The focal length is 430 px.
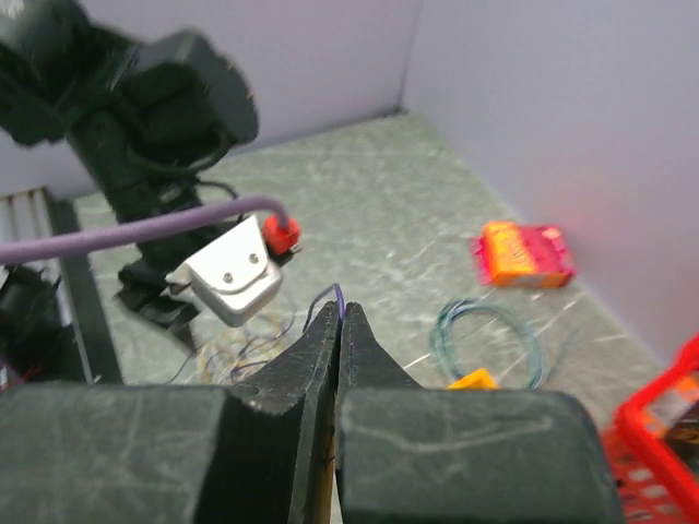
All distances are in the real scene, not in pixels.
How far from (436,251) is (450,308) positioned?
0.116 m

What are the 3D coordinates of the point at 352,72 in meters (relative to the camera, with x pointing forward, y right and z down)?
(0.862, -0.011, -0.377)

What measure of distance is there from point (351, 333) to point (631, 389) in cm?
68.9

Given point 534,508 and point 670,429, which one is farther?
point 670,429

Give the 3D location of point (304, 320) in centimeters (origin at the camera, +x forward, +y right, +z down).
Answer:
(63.9, -7.9, 9.0)

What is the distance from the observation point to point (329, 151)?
2.848ft

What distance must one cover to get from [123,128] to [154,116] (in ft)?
0.072

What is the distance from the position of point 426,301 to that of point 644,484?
36.5 cm

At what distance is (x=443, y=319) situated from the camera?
0.662 m

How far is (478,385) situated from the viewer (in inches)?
21.00

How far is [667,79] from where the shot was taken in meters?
0.519

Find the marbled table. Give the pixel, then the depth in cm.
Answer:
[415, 175], 85.8 cm

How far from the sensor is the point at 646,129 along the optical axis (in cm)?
56.1

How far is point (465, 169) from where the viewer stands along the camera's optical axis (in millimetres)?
886

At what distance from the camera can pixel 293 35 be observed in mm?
736

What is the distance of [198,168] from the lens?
0.269m

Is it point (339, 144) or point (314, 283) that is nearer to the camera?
point (314, 283)

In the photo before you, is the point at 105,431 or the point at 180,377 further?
the point at 180,377

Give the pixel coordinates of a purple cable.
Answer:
(340, 301)
